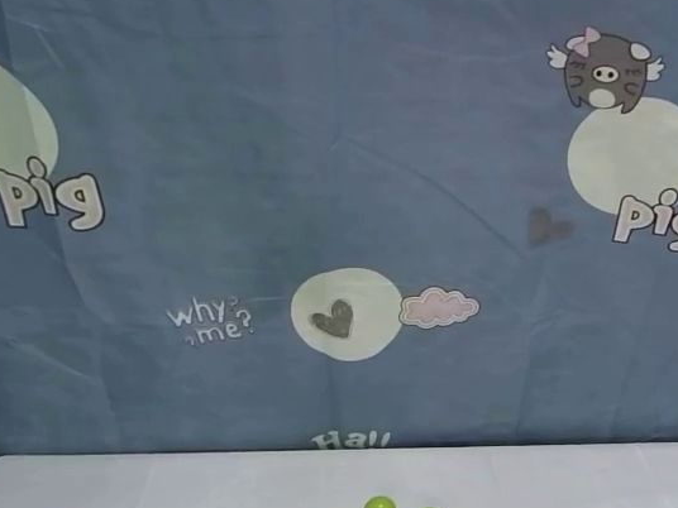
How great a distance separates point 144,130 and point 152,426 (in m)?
0.387

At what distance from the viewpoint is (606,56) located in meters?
0.545

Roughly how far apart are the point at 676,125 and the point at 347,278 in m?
0.378

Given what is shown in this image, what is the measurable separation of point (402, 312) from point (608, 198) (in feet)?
0.885

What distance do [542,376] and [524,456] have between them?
0.120 metres

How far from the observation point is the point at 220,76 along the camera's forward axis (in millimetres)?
598

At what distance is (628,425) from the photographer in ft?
2.476

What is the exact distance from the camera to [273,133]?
0.621 m

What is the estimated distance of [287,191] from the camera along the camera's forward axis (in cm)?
64.4

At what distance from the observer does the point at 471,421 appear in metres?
0.765

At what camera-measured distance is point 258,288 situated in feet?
2.265

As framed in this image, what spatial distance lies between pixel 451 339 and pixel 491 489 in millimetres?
203

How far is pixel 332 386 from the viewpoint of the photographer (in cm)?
74.9

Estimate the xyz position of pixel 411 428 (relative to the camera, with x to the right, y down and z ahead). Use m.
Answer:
(0.092, 0.250, 0.773)

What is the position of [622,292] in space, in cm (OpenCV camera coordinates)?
(32.9, 4.9, 66.7)

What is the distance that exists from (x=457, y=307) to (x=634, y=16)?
1.236ft

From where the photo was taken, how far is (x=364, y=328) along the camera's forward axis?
0.707 meters

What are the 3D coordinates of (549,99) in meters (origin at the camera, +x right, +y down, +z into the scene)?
(0.206, -0.170, 0.585)
